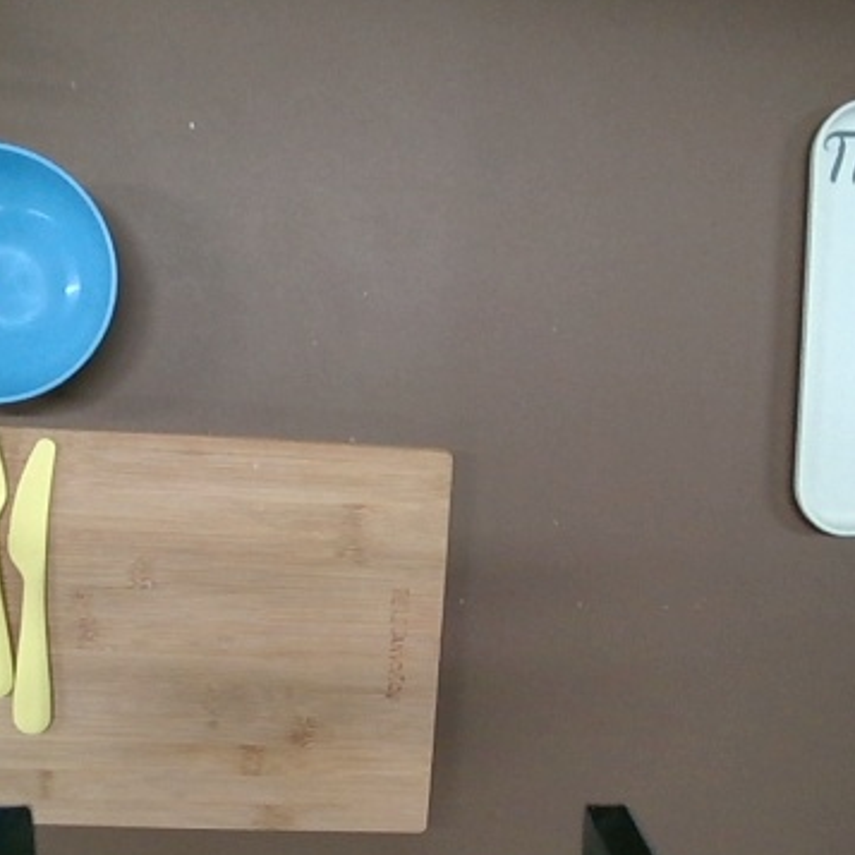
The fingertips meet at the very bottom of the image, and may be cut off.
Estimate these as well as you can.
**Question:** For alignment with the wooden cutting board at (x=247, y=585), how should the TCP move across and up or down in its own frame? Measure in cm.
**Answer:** 6.2 centimetres to the left, then 3.7 centimetres down

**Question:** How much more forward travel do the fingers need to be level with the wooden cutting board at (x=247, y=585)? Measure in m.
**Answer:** 0.386 metres

